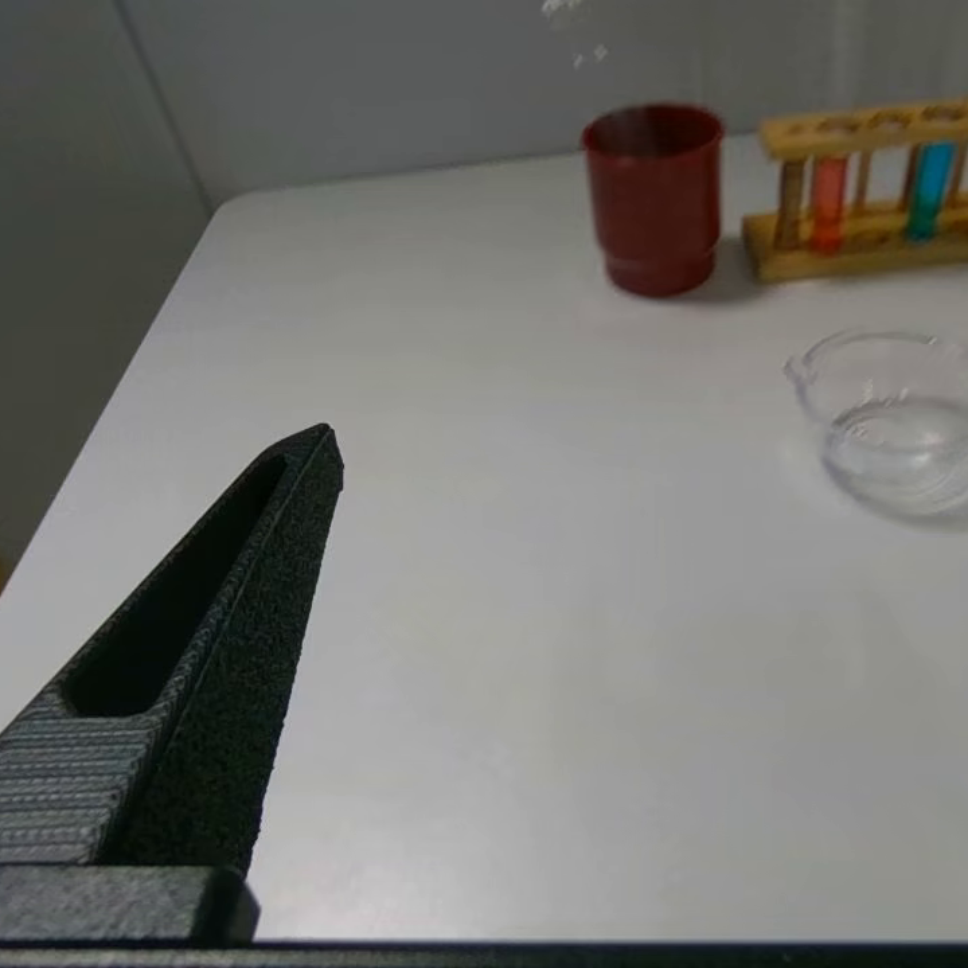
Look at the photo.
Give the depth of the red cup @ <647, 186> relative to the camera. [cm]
That's 47.3 cm.

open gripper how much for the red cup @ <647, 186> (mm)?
Around 72 mm, I'd say.

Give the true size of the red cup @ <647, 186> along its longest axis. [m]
I make the red cup @ <647, 186> about 0.114 m.

